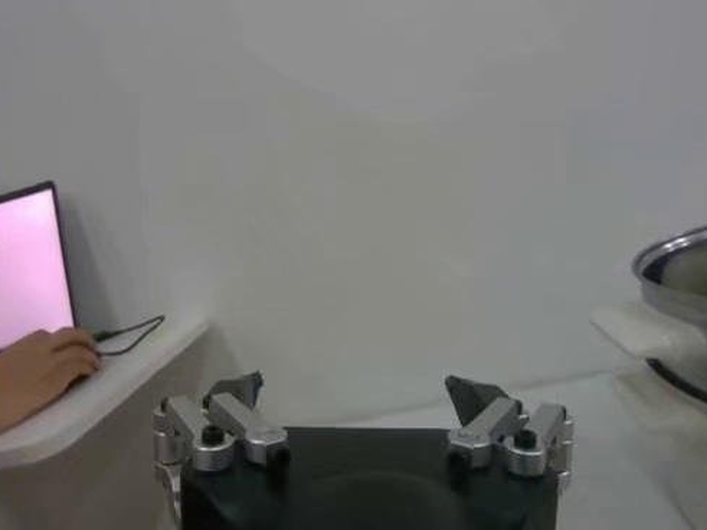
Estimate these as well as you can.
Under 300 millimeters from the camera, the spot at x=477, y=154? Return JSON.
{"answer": false}
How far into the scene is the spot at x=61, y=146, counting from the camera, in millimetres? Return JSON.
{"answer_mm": 686}
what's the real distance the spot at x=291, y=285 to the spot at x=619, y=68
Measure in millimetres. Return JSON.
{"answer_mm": 507}
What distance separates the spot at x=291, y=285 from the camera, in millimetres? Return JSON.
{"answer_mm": 685}
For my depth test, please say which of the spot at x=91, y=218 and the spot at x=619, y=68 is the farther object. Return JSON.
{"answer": "spot at x=91, y=218"}
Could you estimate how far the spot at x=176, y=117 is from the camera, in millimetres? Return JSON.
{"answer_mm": 658}
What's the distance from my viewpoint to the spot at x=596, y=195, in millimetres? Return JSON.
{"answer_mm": 624}
